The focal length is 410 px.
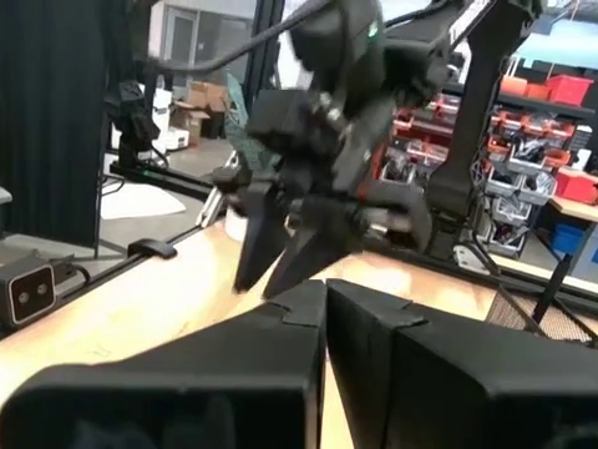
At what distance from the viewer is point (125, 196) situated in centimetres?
277.7

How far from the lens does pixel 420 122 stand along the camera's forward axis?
6.997 feet

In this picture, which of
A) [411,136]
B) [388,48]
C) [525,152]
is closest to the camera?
[388,48]

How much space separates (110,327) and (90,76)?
65.44 inches

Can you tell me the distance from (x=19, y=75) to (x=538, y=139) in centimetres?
235.6

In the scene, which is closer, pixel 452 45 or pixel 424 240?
pixel 424 240

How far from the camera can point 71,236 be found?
78.02 inches

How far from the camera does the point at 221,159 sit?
387.9 cm

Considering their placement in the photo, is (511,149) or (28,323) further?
(511,149)

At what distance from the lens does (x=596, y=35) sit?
3759 mm

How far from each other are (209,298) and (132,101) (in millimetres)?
442

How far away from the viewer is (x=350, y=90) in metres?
0.30

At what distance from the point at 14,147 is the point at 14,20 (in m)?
0.55

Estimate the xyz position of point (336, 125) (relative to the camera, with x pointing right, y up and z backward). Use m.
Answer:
(0.026, 0.068, -0.278)

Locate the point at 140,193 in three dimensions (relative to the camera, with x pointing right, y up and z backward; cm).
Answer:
(-115.8, 22.3, -289.1)

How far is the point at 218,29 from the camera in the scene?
401.8cm

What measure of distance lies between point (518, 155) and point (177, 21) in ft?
11.68

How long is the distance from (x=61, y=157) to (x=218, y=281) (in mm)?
1718

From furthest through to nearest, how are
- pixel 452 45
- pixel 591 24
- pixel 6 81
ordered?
pixel 591 24 → pixel 6 81 → pixel 452 45

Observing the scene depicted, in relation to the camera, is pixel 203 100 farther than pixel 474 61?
Yes

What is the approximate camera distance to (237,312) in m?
0.43

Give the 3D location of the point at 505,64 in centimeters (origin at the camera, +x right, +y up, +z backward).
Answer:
(27.3, 21.2, -54.1)

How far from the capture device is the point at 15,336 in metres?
0.33
